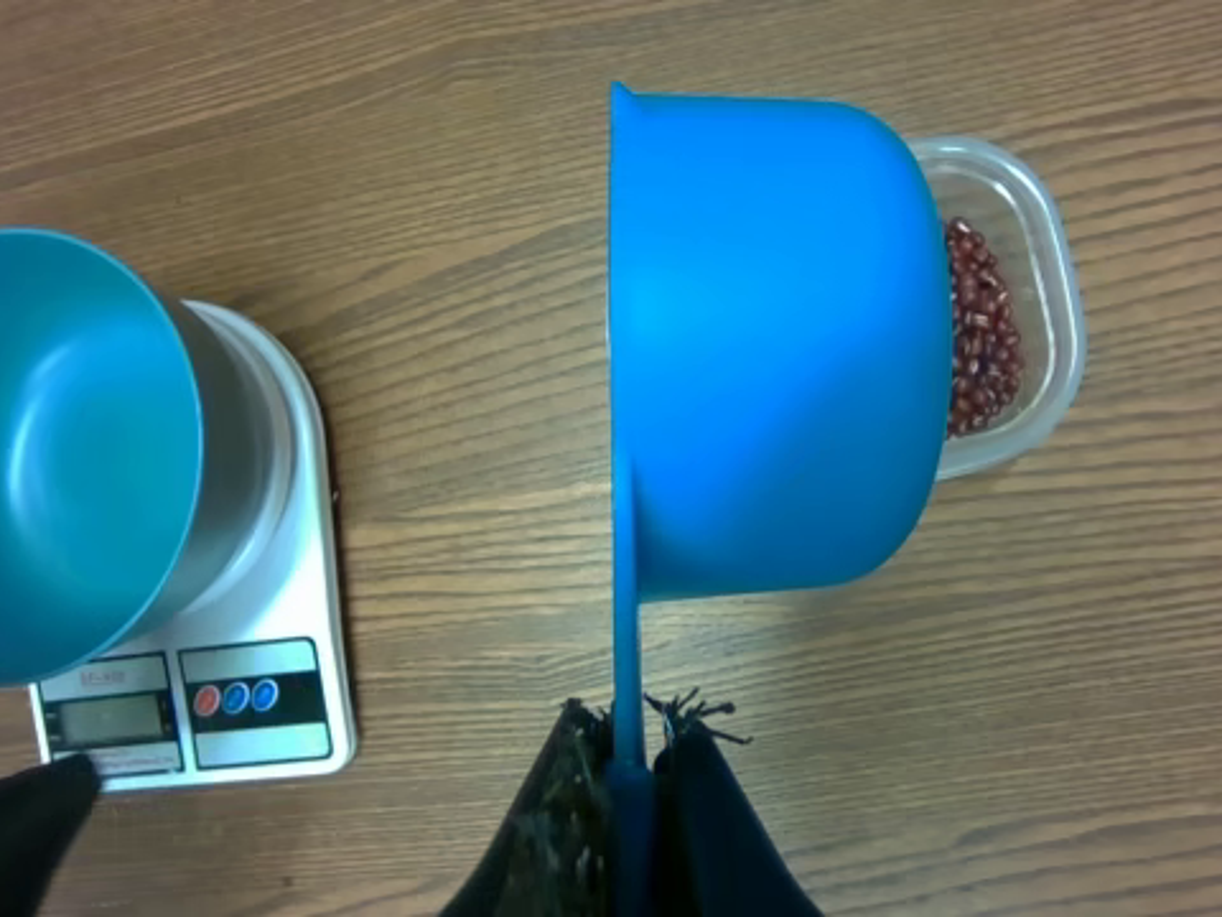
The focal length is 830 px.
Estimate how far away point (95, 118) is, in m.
0.424
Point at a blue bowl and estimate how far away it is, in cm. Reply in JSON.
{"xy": [26, 393], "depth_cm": 36.3}
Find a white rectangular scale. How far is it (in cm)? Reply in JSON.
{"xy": [212, 701], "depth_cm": 36.9}
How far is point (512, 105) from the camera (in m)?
0.389
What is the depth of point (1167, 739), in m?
0.326
